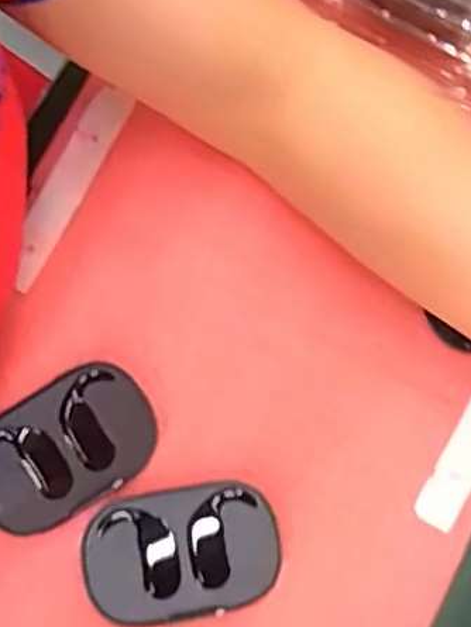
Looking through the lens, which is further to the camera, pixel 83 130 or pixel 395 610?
pixel 83 130

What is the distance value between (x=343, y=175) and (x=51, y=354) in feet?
0.551

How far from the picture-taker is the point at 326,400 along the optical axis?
388 mm

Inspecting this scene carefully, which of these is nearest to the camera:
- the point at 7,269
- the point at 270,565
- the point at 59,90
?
the point at 7,269

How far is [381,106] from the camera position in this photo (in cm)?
31.3

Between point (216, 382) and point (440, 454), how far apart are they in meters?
0.114

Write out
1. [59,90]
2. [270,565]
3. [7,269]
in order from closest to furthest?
[7,269] < [270,565] < [59,90]

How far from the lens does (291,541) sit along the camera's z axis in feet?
1.225

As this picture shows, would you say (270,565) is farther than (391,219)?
Yes

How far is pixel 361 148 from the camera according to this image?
312mm

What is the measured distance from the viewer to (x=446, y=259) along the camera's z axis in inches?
12.41

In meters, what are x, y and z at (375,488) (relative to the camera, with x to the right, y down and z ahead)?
(0.067, 0.083, 0.376)

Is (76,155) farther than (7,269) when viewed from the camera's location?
Yes

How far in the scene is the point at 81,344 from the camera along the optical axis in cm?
39.8

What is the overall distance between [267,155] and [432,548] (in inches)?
7.73

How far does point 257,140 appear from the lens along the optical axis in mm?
339

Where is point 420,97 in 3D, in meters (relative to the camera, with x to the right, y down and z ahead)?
(0.074, -0.086, 0.320)

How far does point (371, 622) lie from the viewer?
0.368 m

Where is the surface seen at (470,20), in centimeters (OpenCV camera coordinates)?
(10.4, -12.9, 35.3)

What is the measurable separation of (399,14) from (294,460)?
215 mm

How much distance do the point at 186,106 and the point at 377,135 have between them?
8.3 centimetres

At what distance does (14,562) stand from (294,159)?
22.6 cm

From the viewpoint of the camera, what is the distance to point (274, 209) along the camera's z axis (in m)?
0.395
